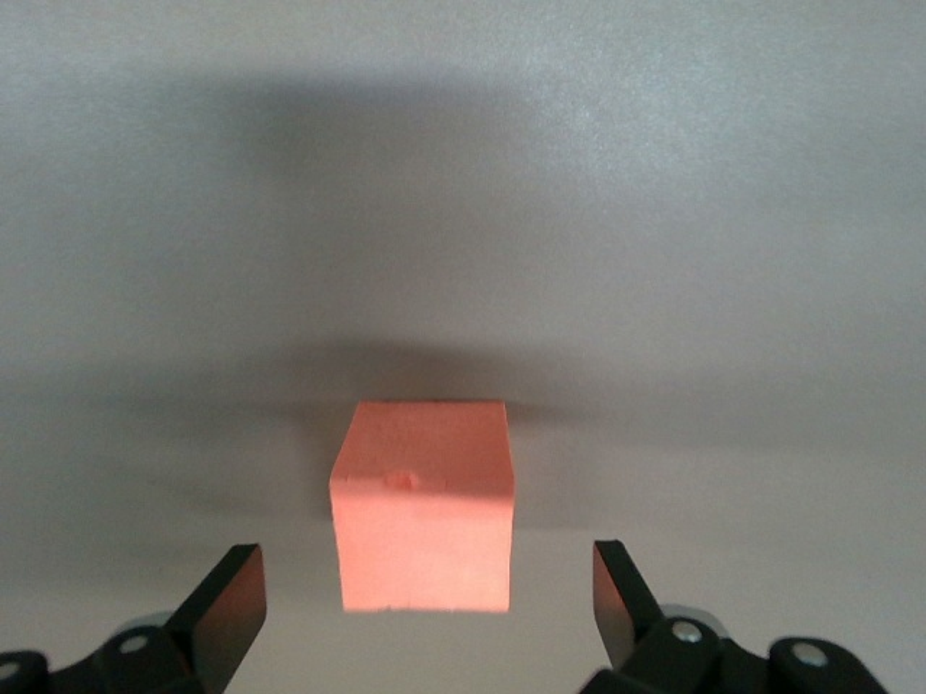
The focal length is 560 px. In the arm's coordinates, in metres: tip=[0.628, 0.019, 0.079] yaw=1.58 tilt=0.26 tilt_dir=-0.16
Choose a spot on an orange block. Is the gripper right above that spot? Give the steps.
Orange block: pixel (423, 476)
Going straight down, the gripper lands at: (437, 494)
Gap right in the image ≈ -0.005 m
Gap up in the image ≈ 0.002 m
Image right, in the arm's axes = (cos(yaw), sin(yaw)) = (cos(1.58), sin(1.58)) = (-0.009, 1.000)
Image up, in the arm's axes = (-sin(yaw), cos(yaw)) = (-1.000, -0.009)
Move = gap right × image right + gap up × image up = -0.005 × (-0.009, 1.000) + 0.002 × (-1.000, -0.009) = (-0.002, -0.005) m
Target = tip + move = (0.628, 0.019) + (-0.002, -0.005) = (0.626, 0.014) m
Distance to move = √((-0.002)² + (-0.005)²) = 0.005 m
Lined up (within 0.02 m)? 0.005 < 0.02, so yes
